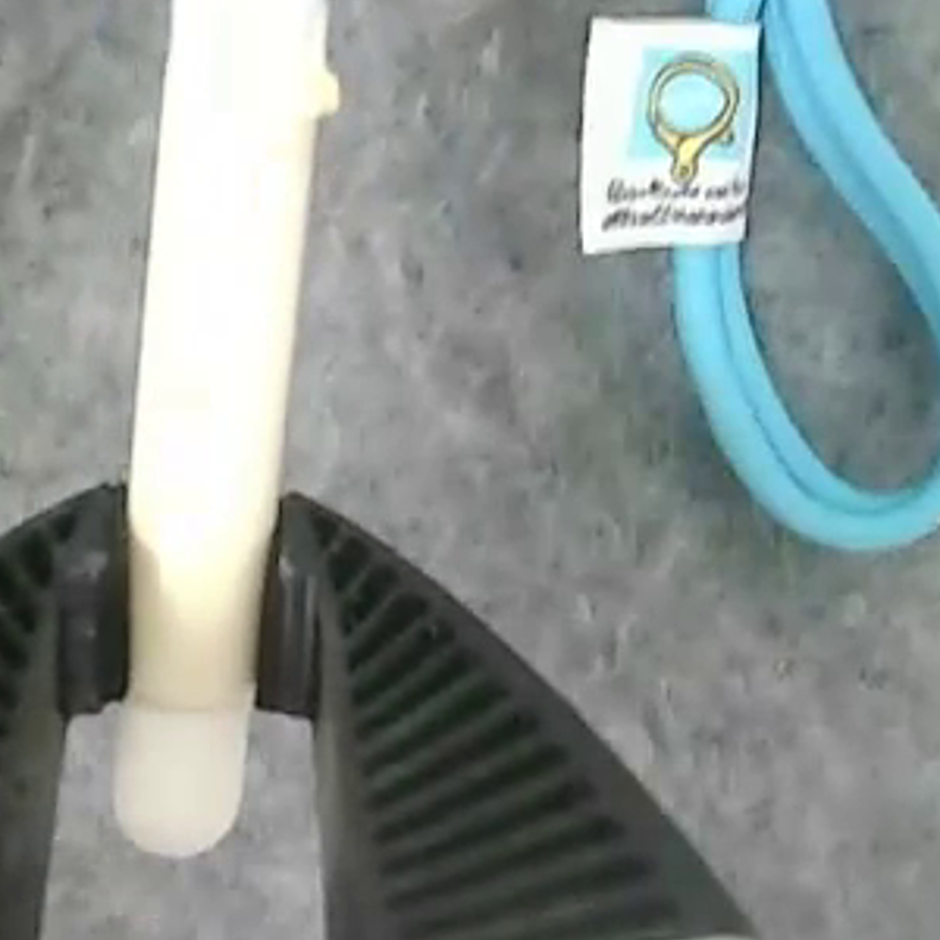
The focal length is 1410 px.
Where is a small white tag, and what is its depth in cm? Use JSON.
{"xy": [668, 101], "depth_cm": 19.1}
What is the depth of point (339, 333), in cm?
19.4
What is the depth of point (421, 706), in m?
0.104
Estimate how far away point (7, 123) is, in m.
0.184
